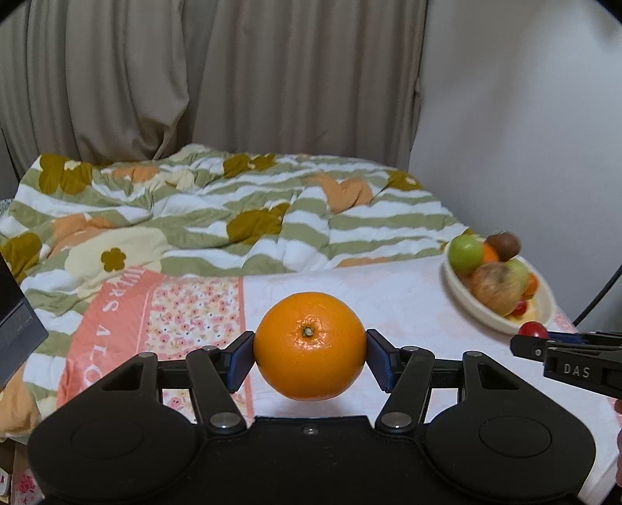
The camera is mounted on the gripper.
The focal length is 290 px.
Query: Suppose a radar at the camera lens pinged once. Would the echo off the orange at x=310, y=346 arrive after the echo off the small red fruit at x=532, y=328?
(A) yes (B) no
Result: B
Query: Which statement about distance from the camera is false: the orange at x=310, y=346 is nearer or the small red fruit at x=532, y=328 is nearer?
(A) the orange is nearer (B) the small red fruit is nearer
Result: B
